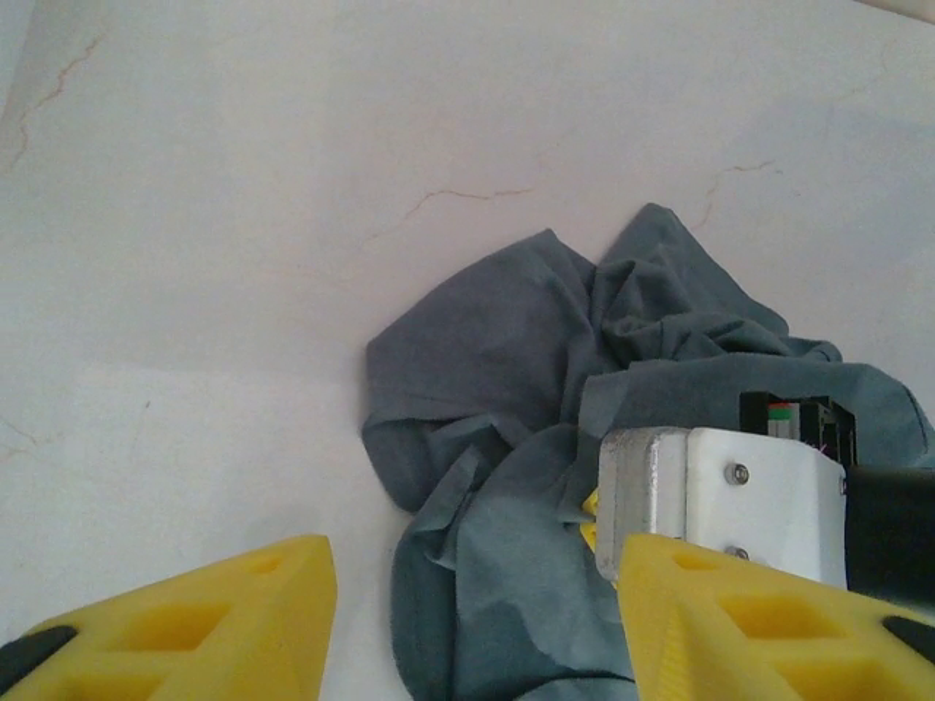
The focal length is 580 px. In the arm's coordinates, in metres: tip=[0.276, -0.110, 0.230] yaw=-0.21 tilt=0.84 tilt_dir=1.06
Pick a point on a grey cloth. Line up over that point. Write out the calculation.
Grey cloth: pixel (541, 351)
Going straight down, the gripper lands at: (342, 558)
Offset right in the image: about 0.107 m
Offset up in the image: about 0.114 m
Image right, in the arm's axes = (cos(yaw), sin(yaw)) = (cos(-0.21), sin(-0.21)) = (0.978, -0.208)
Image up, in the arm's axes = (-sin(yaw), cos(yaw)) = (0.208, 0.978)
Move = offset right * image right + offset up * image up = 0.107 * (0.978, -0.208) + 0.114 * (0.208, 0.978) = (0.128, 0.089) m
Target = tip + move = (0.276, -0.110) + (0.128, 0.089) = (0.404, -0.021) m
Length of the move = sqrt(0.128^2 + 0.089^2) = 0.156 m
Lined up before moving (within 0.02 m)? 0.156 >= 0.02, so no
